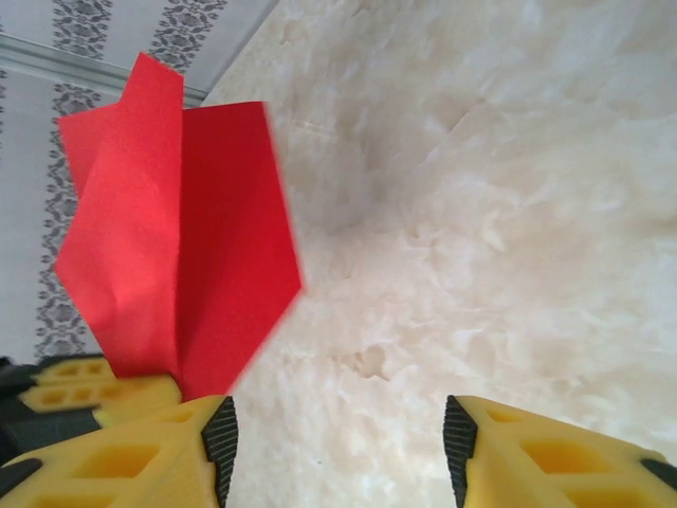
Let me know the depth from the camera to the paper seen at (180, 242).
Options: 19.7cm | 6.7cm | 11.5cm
19.7cm

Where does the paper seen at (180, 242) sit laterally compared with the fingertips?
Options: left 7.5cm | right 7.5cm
left 7.5cm

